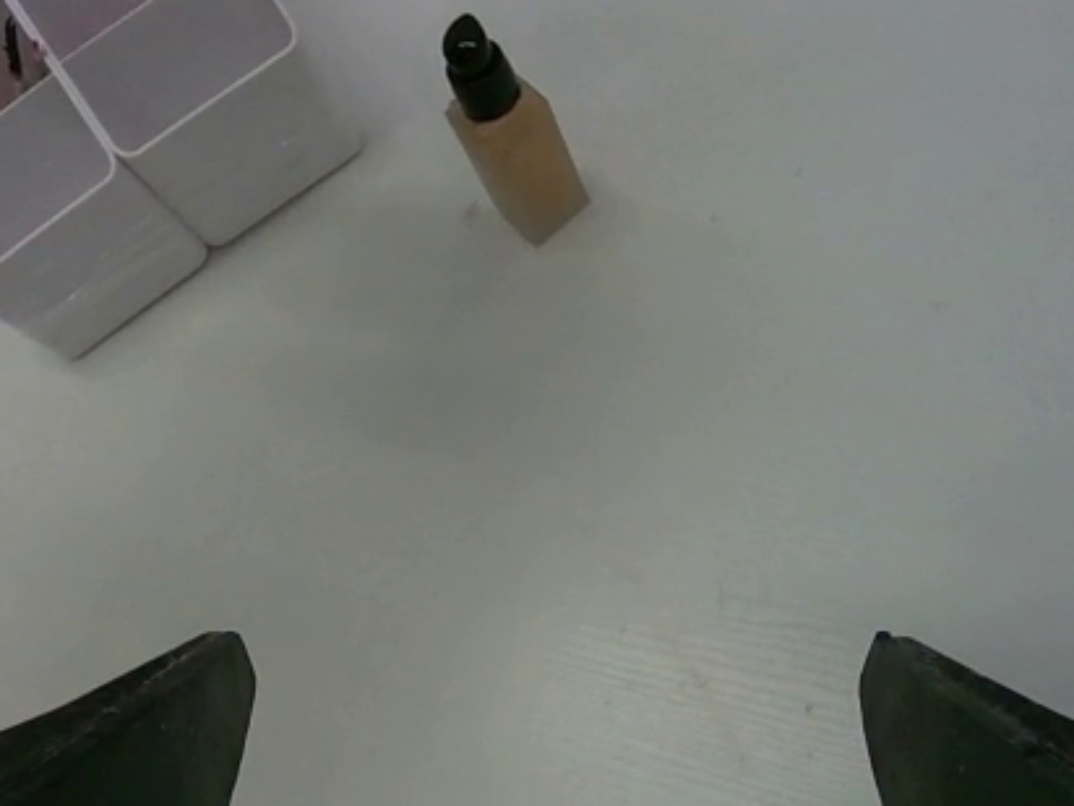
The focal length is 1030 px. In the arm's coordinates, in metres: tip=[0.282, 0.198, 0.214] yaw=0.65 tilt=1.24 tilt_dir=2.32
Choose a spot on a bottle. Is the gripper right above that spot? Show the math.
Bottle: at (520, 142)
Spot straight below the gripper: (740, 798)
Error right in the image ~ -0.060 m
Error up in the image ~ 0.239 m
Image right, in the arm's axes = (cos(yaw), sin(yaw)) = (cos(0.65), sin(0.65)) = (0.796, 0.605)
Image up, in the arm's axes = (-sin(yaw), cos(yaw)) = (-0.605, 0.796)
Move = error right * image right + error up * image up = -0.060 * (0.796, 0.605) + 0.239 * (-0.605, 0.796) = (-0.192, 0.154) m
Goal = tip + move = (0.282, 0.198) + (-0.192, 0.154) = (0.090, 0.352) m
Length of the move = sqrt((-0.192)**2 + 0.154**2) = 0.246 m
Lined up (within 0.02 m)? 0.246 >= 0.02, so no
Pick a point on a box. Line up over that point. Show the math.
Box: at (76, 139)
Spot straight below the gripper: (740, 798)
Error right in the image ~ -0.268 m
Error up in the image ~ 0.288 m
Image right, in the arm's axes = (cos(yaw), sin(yaw)) = (cos(0.65), sin(0.65)) = (0.796, 0.605)
Image up, in the arm's axes = (-sin(yaw), cos(yaw)) = (-0.605, 0.796)
Move = error right * image right + error up * image up = -0.268 * (0.796, 0.605) + 0.288 * (-0.605, 0.796) = (-0.388, 0.067) m
Goal = tip + move = (0.282, 0.198) + (-0.388, 0.067) = (-0.106, 0.265) m
Length of the move = sqrt((-0.388)**2 + 0.067**2) = 0.394 m
Lined up before moving (within 0.02 m)? 0.394 >= 0.02, so no
